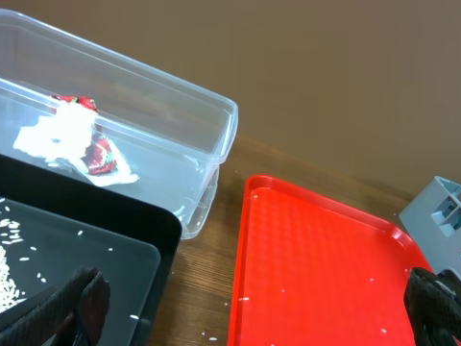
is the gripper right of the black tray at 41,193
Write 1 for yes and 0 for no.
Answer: 1
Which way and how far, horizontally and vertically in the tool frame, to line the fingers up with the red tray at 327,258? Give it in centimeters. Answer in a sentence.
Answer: The sideways and vertical offset from the gripper's axis to the red tray at 327,258 is 9.2 centimeters right and 20.1 centimeters down.
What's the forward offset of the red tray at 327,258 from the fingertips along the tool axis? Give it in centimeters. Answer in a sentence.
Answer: The approach-axis offset between the TCP and the red tray at 327,258 is 24.1 centimeters.
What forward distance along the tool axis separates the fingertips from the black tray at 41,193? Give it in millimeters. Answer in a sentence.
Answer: The remaining forward travel before the fingers are even with the black tray at 41,193 is 173 millimeters.
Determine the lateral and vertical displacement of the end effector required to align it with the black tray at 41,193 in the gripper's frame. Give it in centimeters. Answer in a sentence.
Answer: In gripper coordinates, pointing the fingers straight at the black tray at 41,193 calls for a shift of 19.5 centimeters left and 6.8 centimeters down.
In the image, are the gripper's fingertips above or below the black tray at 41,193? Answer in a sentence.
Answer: In the image, the gripper's fingertips are below the black tray at 41,193.
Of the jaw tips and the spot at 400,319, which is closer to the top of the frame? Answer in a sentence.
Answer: The jaw tips are nearer the top of the frame than the spot at 400,319.
